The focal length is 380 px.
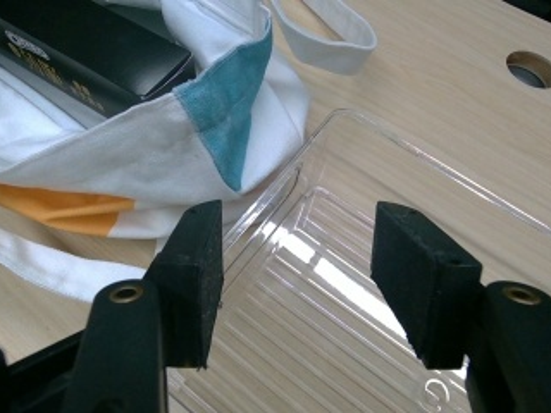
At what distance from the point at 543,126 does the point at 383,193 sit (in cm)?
16.7

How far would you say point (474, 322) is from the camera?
0.074m

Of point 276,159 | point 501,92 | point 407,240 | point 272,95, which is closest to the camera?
point 407,240

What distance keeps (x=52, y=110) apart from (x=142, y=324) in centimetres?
25.1

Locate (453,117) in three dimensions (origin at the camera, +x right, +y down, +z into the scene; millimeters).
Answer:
(148, -74, 313)

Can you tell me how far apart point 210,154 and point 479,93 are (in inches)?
10.66

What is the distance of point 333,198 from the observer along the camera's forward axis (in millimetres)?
264

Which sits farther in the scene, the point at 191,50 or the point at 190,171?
the point at 191,50

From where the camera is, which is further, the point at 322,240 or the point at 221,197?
the point at 322,240

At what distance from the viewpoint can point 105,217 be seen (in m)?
0.205

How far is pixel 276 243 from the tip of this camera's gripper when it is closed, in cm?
13.1

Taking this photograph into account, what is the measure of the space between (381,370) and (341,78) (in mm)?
231

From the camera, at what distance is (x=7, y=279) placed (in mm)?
215

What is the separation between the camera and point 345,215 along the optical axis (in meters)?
0.258

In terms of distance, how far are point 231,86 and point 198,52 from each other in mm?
97

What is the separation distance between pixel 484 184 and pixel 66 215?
283 millimetres

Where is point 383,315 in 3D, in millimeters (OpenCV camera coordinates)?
(65, 66, 227)

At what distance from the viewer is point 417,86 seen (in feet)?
1.071

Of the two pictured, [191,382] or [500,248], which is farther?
[500,248]

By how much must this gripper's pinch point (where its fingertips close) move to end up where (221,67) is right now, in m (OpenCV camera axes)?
(-0.031, -0.071, 0.060)

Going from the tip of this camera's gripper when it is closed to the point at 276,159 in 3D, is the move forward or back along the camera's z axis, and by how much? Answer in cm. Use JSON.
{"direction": "forward", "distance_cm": 9.2}

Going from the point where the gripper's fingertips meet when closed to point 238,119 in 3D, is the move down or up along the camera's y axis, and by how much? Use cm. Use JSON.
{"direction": "up", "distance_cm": 5.0}

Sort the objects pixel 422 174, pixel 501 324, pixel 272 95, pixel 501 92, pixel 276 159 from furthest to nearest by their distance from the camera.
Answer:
pixel 501 92 > pixel 422 174 > pixel 272 95 > pixel 276 159 > pixel 501 324

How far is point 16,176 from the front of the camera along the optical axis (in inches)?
6.86

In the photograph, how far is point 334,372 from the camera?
0.209 m

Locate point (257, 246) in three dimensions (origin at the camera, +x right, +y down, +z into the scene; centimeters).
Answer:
(-1.2, 2.6, 24.0)

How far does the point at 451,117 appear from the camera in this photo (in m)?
0.313
